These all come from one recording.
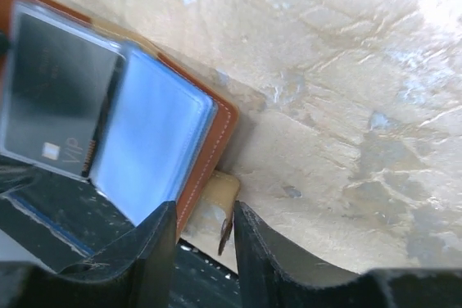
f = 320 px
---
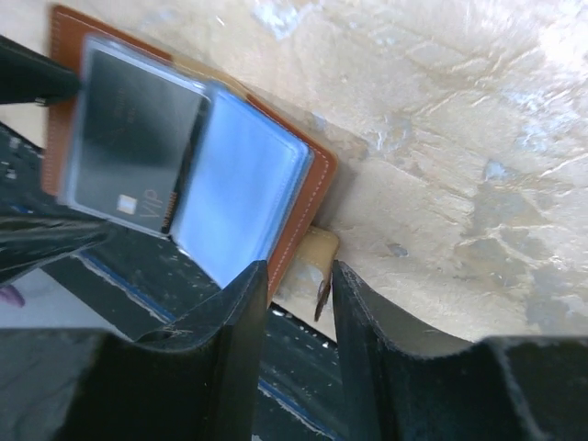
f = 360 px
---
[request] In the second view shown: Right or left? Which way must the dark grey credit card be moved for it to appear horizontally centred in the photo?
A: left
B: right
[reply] B
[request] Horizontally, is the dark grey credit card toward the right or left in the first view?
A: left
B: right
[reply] A
